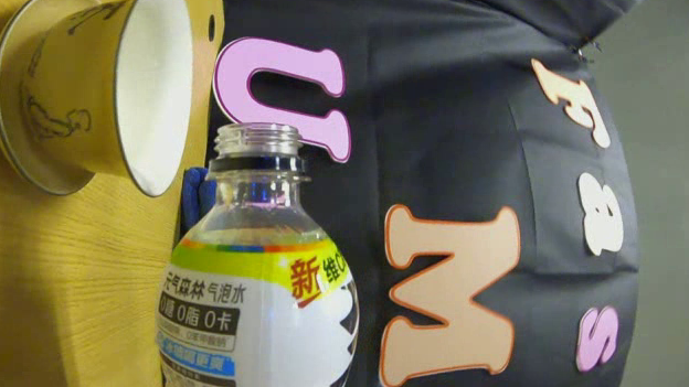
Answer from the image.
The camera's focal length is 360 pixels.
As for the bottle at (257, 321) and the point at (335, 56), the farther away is the point at (335, 56).
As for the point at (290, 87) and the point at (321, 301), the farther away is the point at (290, 87).
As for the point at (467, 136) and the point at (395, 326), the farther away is the point at (467, 136).
